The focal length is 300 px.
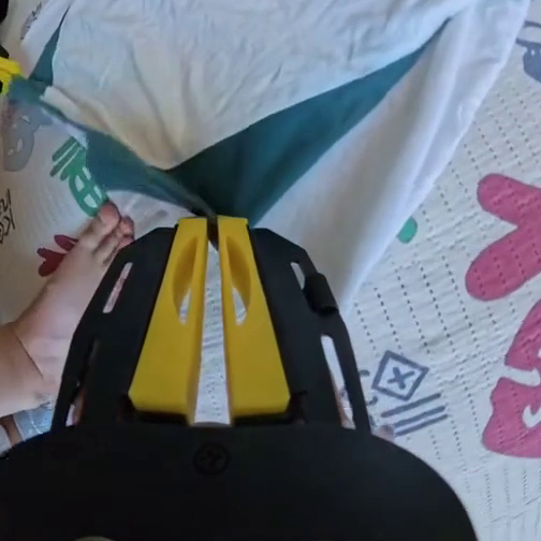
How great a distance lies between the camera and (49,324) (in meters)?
0.226

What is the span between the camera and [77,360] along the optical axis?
6.4 cm

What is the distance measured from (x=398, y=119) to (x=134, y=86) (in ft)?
0.682

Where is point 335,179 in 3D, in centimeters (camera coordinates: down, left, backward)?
(-5.1, -3.8, -16.8)

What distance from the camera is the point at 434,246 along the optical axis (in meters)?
0.155

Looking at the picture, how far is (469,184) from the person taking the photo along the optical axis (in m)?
0.147

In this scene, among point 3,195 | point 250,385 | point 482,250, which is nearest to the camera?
point 250,385

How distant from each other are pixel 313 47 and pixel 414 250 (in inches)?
5.57

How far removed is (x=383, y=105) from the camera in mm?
156

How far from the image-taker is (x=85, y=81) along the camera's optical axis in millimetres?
221

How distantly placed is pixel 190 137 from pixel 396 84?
143 millimetres

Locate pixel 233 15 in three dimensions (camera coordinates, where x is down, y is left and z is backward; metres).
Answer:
(-0.191, 0.021, -0.176)

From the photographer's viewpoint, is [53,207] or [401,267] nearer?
[401,267]

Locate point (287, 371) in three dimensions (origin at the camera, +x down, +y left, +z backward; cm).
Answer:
(2.4, -0.4, -7.0)

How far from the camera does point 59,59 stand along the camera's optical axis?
23.0cm

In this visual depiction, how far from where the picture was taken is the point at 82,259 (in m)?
0.240

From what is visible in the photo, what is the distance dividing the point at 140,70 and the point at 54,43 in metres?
0.184

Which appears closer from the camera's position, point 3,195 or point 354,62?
point 354,62

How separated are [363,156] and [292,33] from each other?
0.333ft

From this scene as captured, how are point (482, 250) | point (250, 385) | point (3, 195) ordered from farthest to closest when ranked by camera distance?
point (3, 195) → point (482, 250) → point (250, 385)

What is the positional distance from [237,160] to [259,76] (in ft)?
0.200

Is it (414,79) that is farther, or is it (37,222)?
(37,222)

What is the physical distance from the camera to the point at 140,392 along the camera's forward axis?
0.061 m
